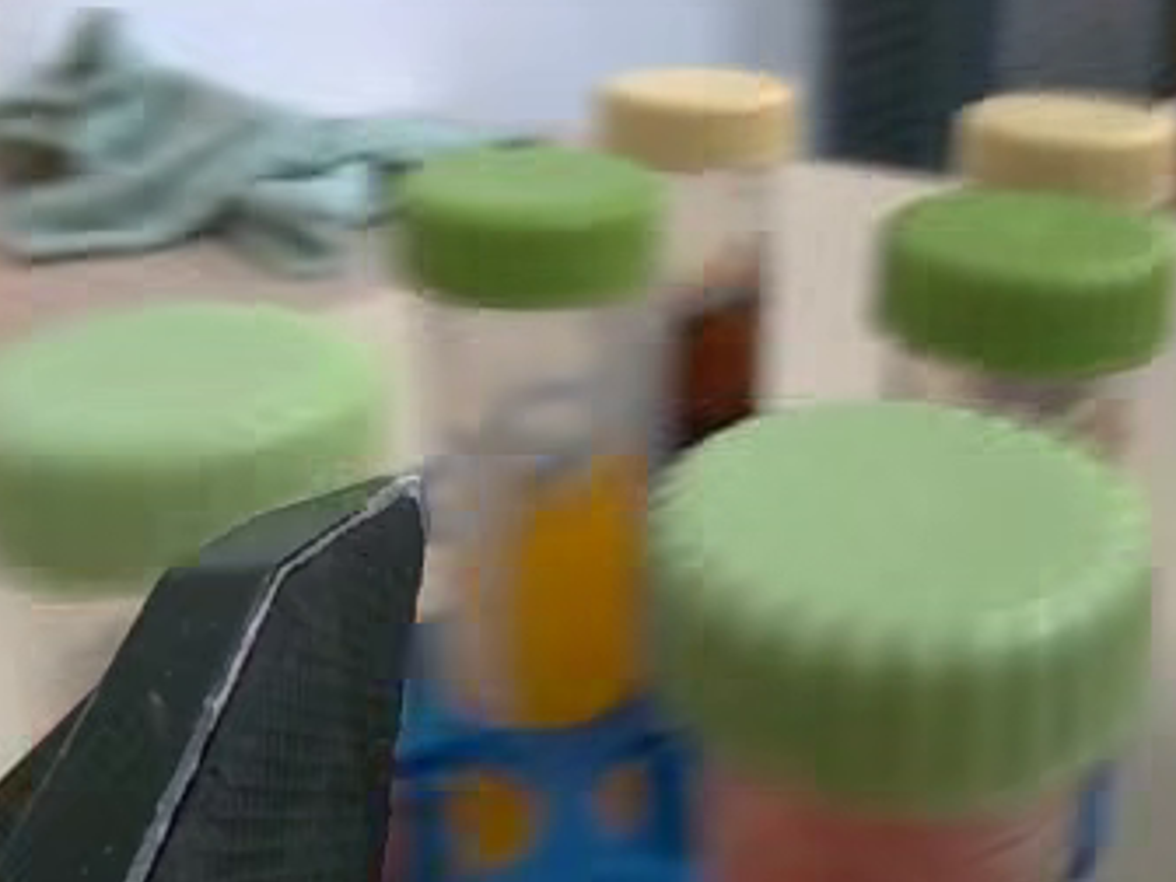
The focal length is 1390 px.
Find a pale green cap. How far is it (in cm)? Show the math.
Position in the image: (901, 589)
Edge pixels: (656, 607), (1149, 607)
Size in the image = 1149 - 656 = 493 px
True size ≈ 3.1 cm
Distance = focal length · true size / size in the image = 1390 · 3.1 / 493 = 8.7 cm
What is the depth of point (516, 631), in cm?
19.0
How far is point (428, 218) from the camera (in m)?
0.170
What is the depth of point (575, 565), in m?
0.187
